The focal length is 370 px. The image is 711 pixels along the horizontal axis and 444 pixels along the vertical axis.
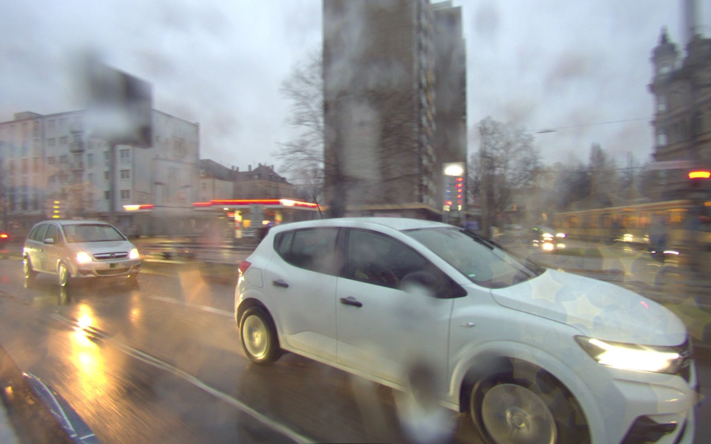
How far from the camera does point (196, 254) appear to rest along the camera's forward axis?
12.8 m

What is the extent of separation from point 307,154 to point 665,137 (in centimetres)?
4121

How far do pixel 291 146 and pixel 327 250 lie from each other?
26318 mm

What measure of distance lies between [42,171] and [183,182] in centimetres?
6118

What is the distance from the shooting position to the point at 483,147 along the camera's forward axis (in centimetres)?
3334

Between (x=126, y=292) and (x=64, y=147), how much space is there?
57904mm

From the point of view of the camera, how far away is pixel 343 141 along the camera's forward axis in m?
7.35

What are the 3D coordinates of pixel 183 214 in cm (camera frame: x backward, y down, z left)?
(-1287, -21, 580)

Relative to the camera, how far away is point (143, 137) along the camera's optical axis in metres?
12.0

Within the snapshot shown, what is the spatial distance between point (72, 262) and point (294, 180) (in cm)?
2115

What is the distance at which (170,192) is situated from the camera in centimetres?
1252

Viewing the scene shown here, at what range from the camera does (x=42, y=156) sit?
57.1 m

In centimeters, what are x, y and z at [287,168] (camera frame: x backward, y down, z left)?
(-2899, -395, 492)

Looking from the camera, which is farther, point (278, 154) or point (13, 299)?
point (278, 154)

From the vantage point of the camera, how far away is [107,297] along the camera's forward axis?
9.76m

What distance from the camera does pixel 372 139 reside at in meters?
8.11

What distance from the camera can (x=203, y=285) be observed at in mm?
12810

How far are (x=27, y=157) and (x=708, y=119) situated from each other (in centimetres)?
8784

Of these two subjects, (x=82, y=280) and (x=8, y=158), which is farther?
(x=8, y=158)

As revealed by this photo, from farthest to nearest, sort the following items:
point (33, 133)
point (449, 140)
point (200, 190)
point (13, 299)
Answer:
point (33, 133), point (449, 140), point (200, 190), point (13, 299)

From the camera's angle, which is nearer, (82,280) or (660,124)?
(82,280)

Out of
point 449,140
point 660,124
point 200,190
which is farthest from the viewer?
point 660,124

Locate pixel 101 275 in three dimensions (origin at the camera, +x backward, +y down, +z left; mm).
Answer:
(-9660, 1402, 6507)
